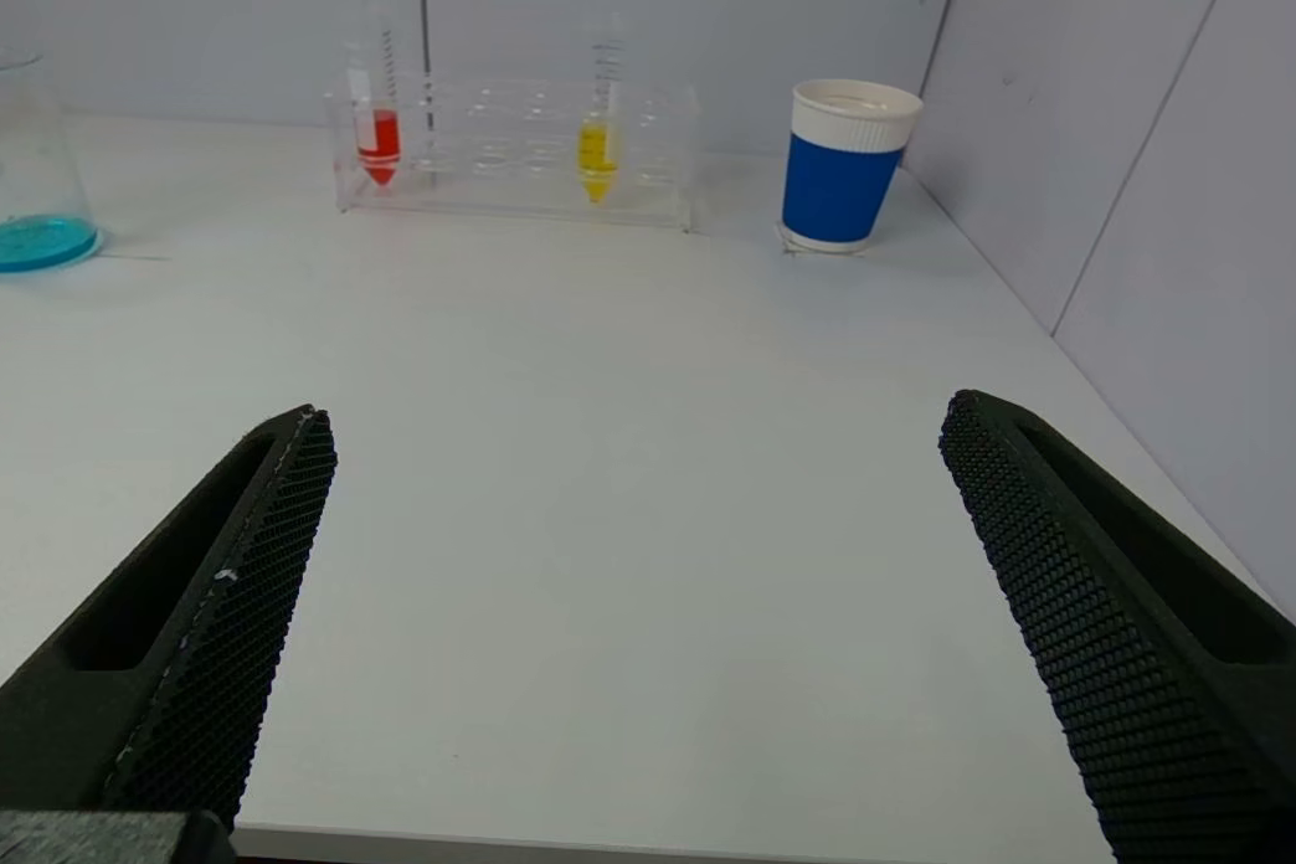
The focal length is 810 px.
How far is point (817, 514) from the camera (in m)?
0.318
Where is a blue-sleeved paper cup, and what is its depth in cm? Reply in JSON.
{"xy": [853, 116], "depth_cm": 45.9}
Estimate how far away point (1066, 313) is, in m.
0.433
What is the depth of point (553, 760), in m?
0.229
